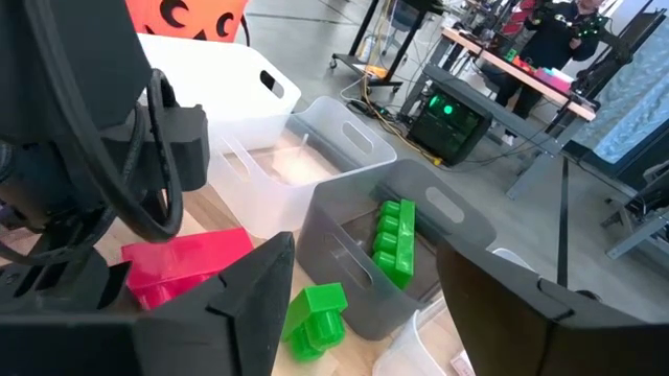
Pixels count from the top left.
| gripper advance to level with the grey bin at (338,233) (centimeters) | 16 |
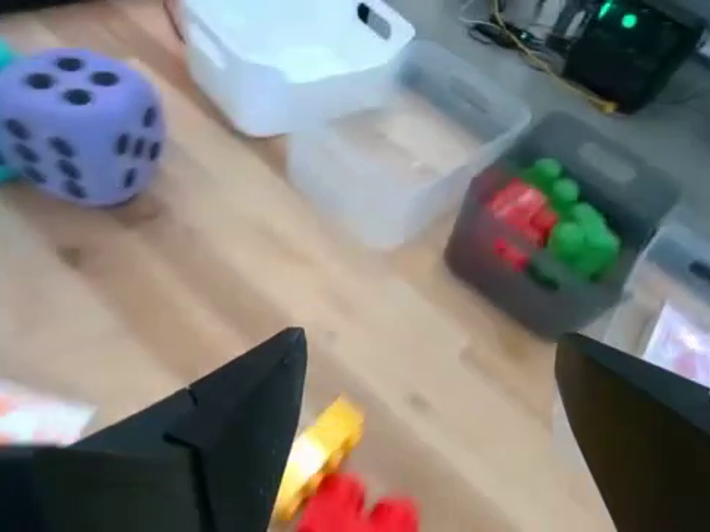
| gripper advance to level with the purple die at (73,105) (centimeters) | 22 |
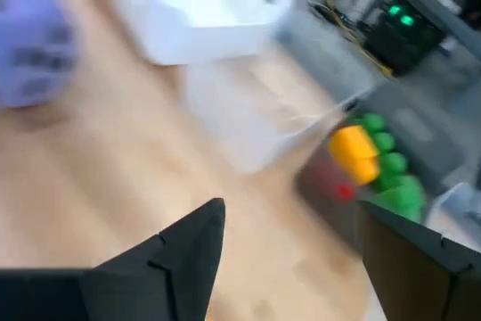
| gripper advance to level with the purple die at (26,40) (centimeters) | 12 |
